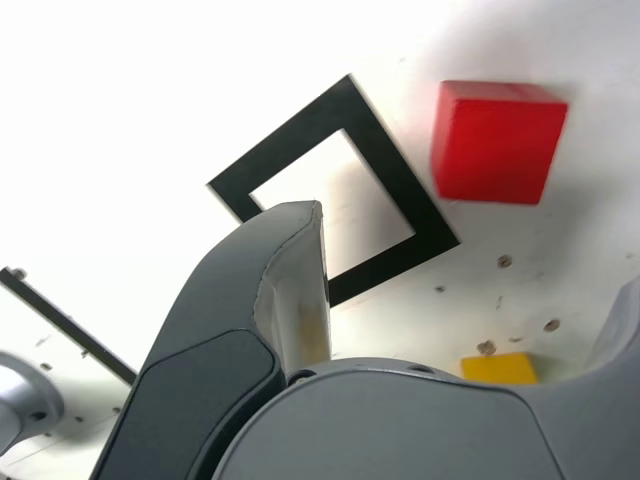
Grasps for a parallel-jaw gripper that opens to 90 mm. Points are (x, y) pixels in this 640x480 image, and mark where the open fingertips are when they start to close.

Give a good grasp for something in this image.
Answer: [[454, 207], [506, 41]]

